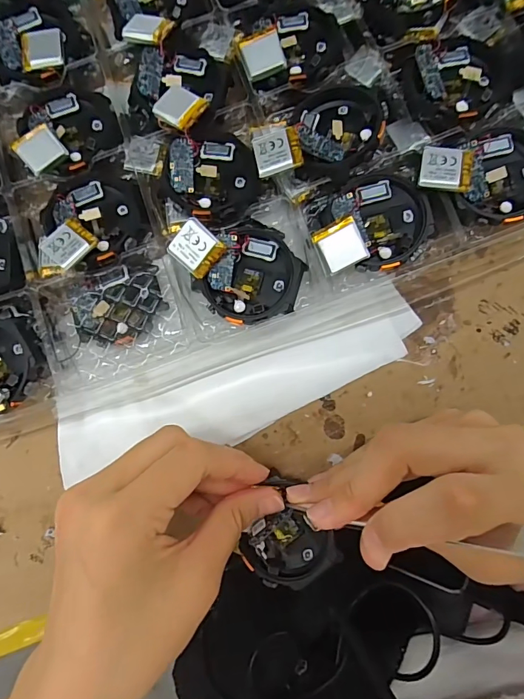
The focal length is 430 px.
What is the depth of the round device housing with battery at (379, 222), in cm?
21.1
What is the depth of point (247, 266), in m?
0.205
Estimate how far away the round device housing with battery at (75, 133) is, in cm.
23.7
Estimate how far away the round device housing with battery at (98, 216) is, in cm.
23.0
